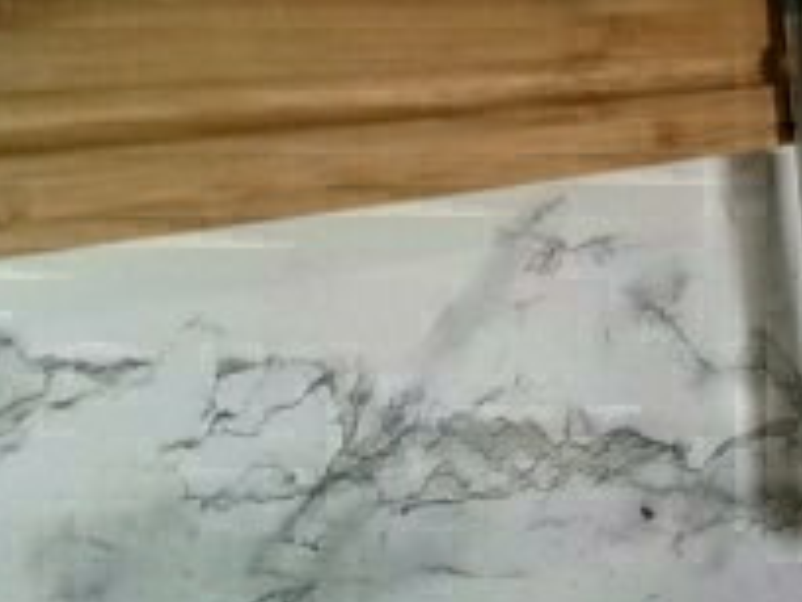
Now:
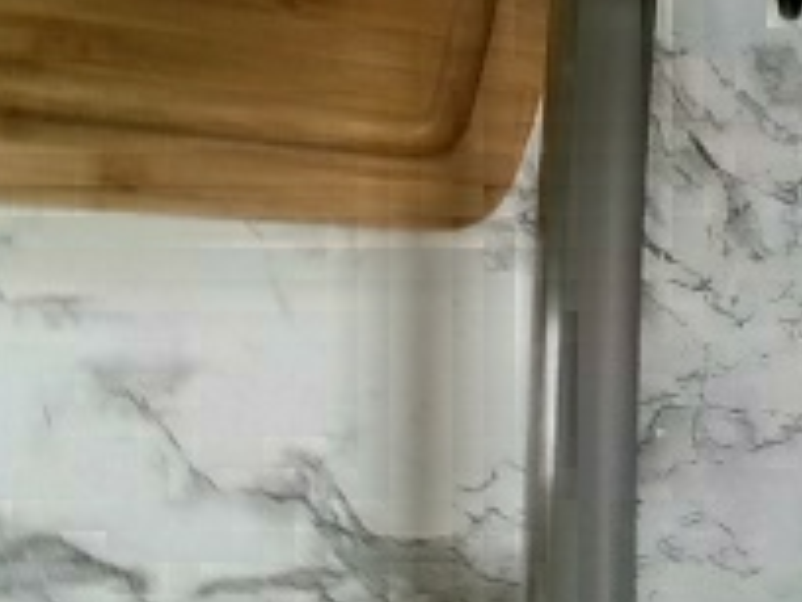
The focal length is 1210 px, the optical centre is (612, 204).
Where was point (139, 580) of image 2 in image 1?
[680, 451]
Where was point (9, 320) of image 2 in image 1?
[573, 264]
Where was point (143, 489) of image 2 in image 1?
[671, 380]
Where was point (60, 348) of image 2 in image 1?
[607, 280]
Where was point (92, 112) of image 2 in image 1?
[642, 86]
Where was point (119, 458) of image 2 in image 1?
[654, 359]
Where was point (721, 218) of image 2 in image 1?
out of view
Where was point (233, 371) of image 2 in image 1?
[711, 275]
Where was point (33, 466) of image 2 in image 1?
[605, 376]
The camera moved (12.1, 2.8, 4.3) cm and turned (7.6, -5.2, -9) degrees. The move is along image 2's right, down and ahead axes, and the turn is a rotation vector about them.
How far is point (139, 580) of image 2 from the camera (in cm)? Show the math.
In image 1: (680, 451)
Lens distortion: small
Corrected for the turn = (680, 451) rotated by (-7.6, 5.2, 9) degrees = (741, 643)
Shift in x = 741 − 139 = 602 px
Pixels from centre = 741 − 612 = 129 px
Depth = (focal length × move right − pixels from centre × move ahead) ÷ shift = (1210 × 12.1 − 129 × 4.3) ÷ 602 = (14641 − 554.7) ÷ 602 = 14086.3 ÷ 602 = 23.4 cm
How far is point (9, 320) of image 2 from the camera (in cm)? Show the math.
In image 1: (573, 264)
Lens distortion: small
Corrected for the turn = (573, 264) rotated by (-7.6, 5.2, 9) degrees = (661, 428)
Shift in x = 661 − 9 = 652 px
Pixels from centre = 661 − 612 = 49 px
Depth = (focal length × move right − pixels from centre × move ahead) ÷ shift = (1210 × 12.1 − 49 × 4.3) ÷ 652 = (14641 − 210.7) ÷ 652 = 14430.3 ÷ 652 = 22.1 cm
